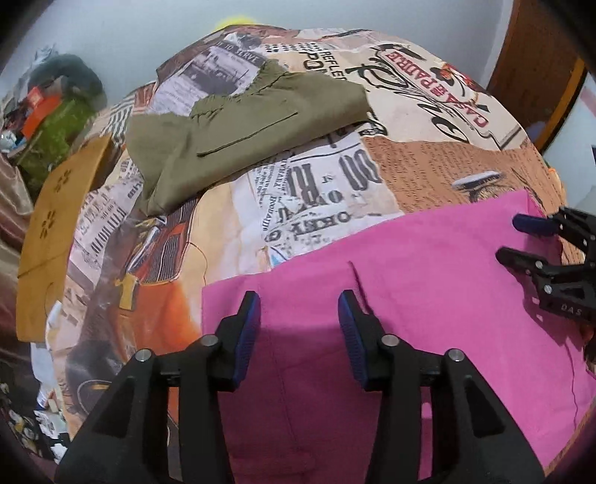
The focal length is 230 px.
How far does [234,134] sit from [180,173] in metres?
0.07

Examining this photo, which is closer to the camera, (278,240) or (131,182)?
(278,240)

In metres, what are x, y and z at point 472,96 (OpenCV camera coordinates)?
(0.345, -0.288, 0.290)

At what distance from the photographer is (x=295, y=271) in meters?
0.13

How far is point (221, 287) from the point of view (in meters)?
0.13

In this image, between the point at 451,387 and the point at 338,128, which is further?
the point at 338,128

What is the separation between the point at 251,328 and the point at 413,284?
0.304 ft

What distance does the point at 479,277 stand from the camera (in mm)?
122

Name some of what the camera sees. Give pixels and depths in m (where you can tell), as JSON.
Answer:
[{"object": "orange-yellow cloth", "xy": [56, 230]}, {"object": "wooden door", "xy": [536, 63]}, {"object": "green bag", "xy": [56, 130]}, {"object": "newspaper-print cover", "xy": [320, 186], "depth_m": 0.204}]

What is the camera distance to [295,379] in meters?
0.10

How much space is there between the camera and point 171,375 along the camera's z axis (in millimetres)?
62

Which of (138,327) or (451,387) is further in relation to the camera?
(138,327)

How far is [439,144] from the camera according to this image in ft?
0.76

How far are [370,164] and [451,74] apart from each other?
1.267 feet

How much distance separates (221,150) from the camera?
217 mm

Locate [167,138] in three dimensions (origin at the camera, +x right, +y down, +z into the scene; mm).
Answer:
(-182, -139, 254)

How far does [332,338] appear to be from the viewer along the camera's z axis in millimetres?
110

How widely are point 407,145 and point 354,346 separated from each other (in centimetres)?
23.3
